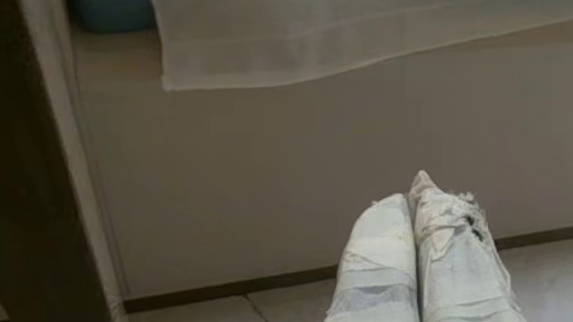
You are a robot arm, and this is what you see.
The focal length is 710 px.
The z-distance from the camera to the point at x=139, y=234 is 32.1in.
The point at x=400, y=176 appears at a camera distance of 32.5in.
The depth at the point at x=233, y=178 is 30.6in.
The direct distance between the point at x=173, y=73 and the point at x=400, y=176 works out to 12.0in.
